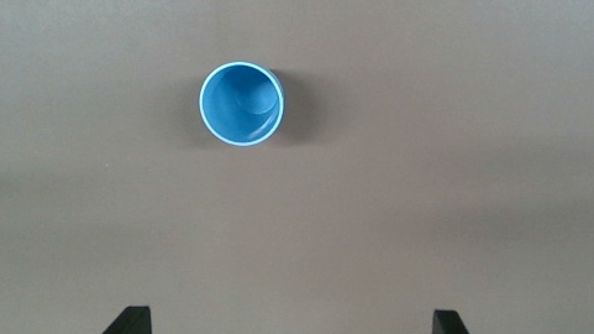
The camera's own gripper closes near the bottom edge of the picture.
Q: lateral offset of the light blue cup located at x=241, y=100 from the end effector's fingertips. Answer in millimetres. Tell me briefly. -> For the light blue cup located at x=241, y=100: 83 mm left.
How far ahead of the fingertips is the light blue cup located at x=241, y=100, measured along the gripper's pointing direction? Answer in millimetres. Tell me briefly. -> Approximately 389 mm.
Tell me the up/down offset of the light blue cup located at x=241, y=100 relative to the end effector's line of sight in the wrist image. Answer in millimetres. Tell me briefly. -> 66 mm up relative to the gripper axis.
